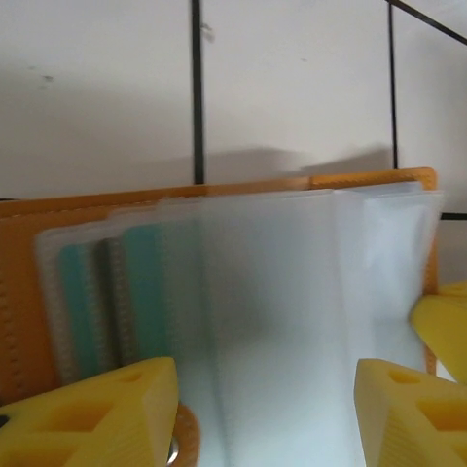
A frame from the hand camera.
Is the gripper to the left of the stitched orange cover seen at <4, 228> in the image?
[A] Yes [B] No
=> B
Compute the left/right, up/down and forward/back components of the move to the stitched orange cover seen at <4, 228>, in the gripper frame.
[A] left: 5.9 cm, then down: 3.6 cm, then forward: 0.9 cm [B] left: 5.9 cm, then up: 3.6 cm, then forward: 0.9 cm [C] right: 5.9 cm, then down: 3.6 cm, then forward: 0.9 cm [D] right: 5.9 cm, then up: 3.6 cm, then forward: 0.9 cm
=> B
